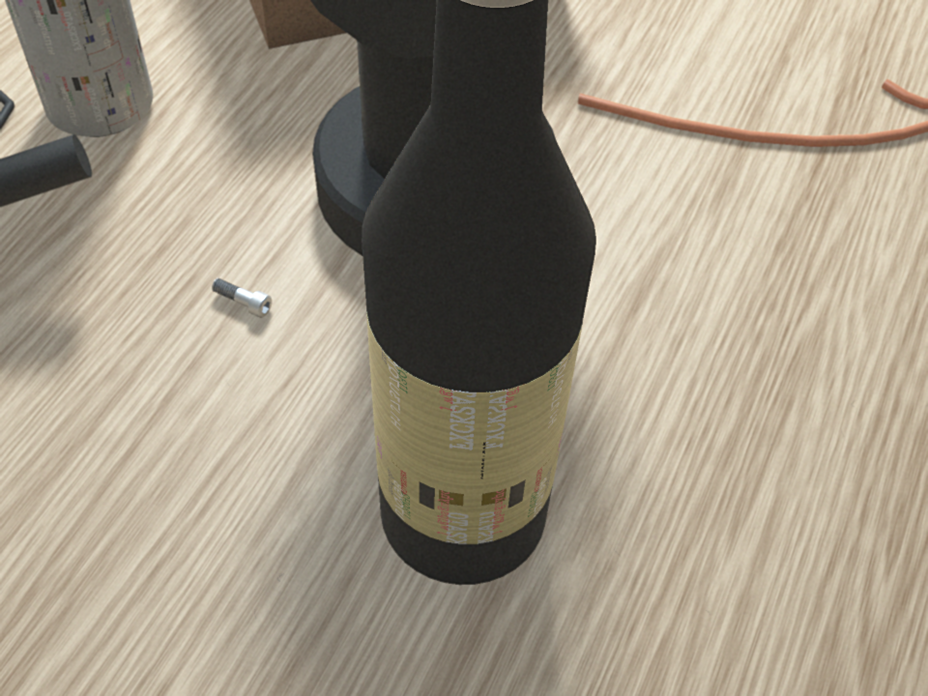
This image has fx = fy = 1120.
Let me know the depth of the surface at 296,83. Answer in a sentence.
Looking through the camera, the surface at 296,83 is about 680 millimeters away.

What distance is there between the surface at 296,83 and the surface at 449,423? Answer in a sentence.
The vector from the surface at 296,83 to the surface at 449,423 has a length of 363 millimeters.

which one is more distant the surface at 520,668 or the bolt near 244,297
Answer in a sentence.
Of the pair the surface at 520,668 and the bolt near 244,297, the one farther out is the bolt near 244,297.

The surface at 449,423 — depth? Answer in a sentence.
Measured from the camera, the surface at 449,423 is 385 millimeters away.

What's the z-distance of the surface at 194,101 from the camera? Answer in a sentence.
The image puts the surface at 194,101 at a depth of 668 millimeters.

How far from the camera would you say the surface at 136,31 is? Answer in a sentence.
Looking through the camera, the surface at 136,31 is about 623 millimeters away.

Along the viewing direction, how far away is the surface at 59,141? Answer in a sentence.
The distance between the lens and the surface at 59,141 is 540 millimeters.

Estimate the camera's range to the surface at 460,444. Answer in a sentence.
By my estimate, the surface at 460,444 is 394 millimeters from the camera.

